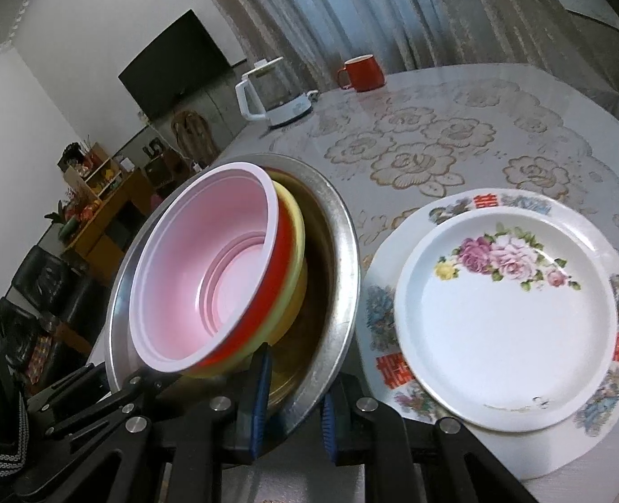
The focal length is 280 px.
- Of the spot at (144, 264) and the spot at (346, 253), which sits deeper in the scene?
= spot at (144, 264)
- Distance of the spot at (89, 229) from the lens in inches? Just the number.
= 76.6
- Which is nearer to us in this shot, the spot at (416, 150) or the spot at (175, 146)?
= spot at (416, 150)
- farther from camera: the spot at (118, 238) than the spot at (391, 101)? Write 1 for yes and 0 for no.
= 1
- If you stretched a string from the spot at (118, 238) straight to the spot at (416, 150), how long would it be in inches? Just the number.
= 117.7
- Next, the distance between the spot at (144, 264) and the spot at (175, 146). I need it in inches. Just the number.
= 101.5
